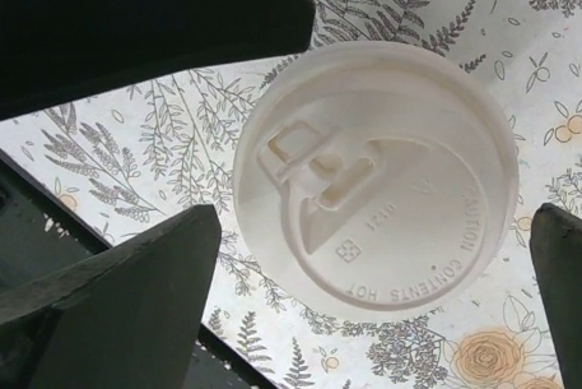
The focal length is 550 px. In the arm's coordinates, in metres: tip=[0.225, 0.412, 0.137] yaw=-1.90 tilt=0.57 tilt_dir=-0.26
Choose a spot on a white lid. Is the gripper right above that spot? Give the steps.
White lid: at (378, 166)
Spot straight below the gripper: (373, 189)
Gap right in the image ≈ 0.002 m
Gap up in the image ≈ 0.008 m
Image right, in the arm's axes = (cos(yaw), sin(yaw)) = (cos(-1.90), sin(-1.90)) = (-0.323, -0.946)
Image up, in the arm's axes = (-sin(yaw), cos(yaw)) = (0.946, -0.323)
Move = gap right * image right + gap up * image up = 0.002 * (-0.323, -0.946) + 0.008 * (0.946, -0.323) = (0.007, -0.004) m
Goal = tip + move = (0.225, 0.412) + (0.007, -0.004) = (0.232, 0.408) m
Distance to move = sqrt(0.007^2 + (-0.004)^2) = 0.008 m
Lined up (within 0.02 m)? 0.008 < 0.02, so yes
